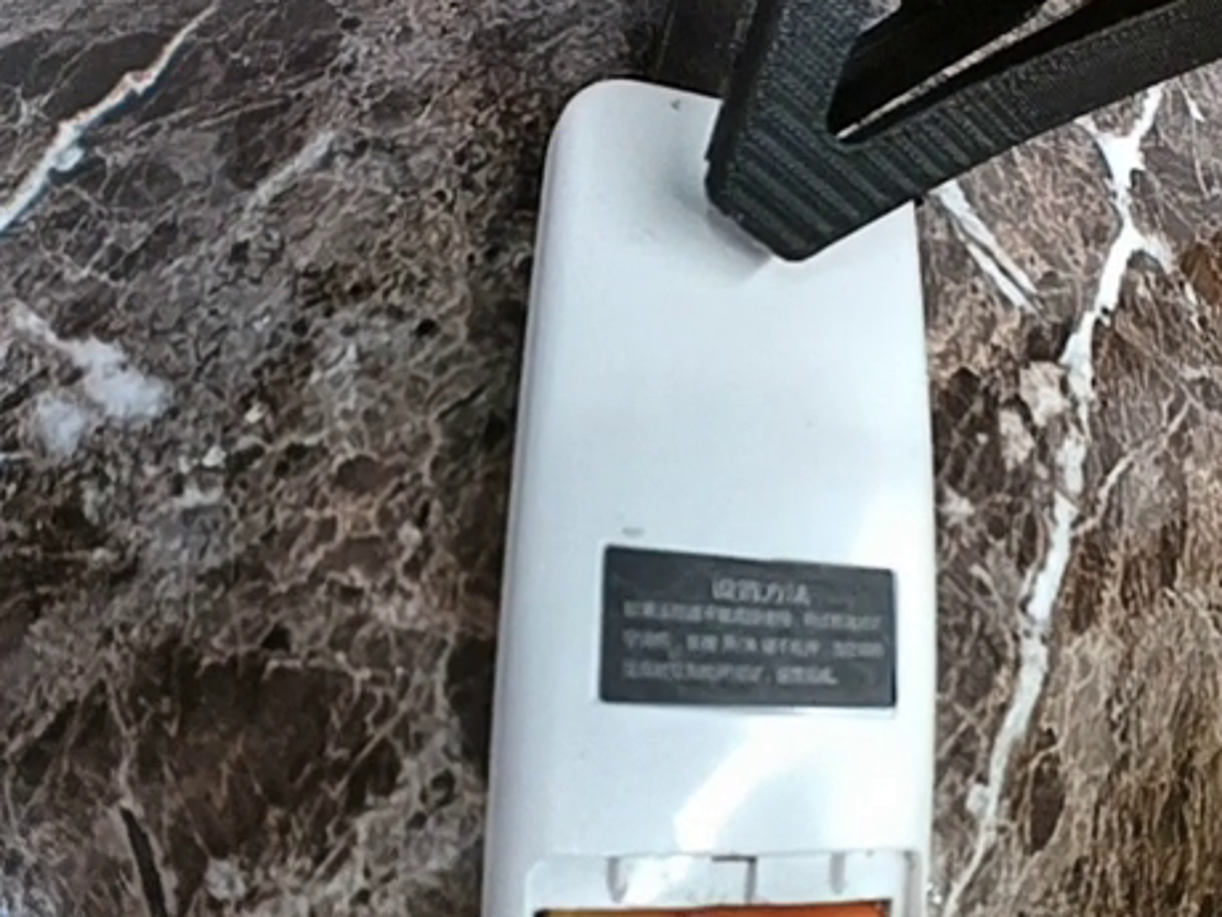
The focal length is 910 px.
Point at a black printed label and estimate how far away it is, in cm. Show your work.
Location: (699, 631)
Endpoints: (746, 707), (751, 560)
Size in pixels = √((751 − 746)² + (707 − 560)²) = 147 px
Real size ≈ 1.6 cm
Depth = focal length × real size ÷ size in pixels = 910 × 1.6 ÷ 147 = 9.9 cm
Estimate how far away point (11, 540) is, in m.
0.096
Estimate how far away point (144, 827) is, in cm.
9.3
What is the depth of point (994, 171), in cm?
16.7
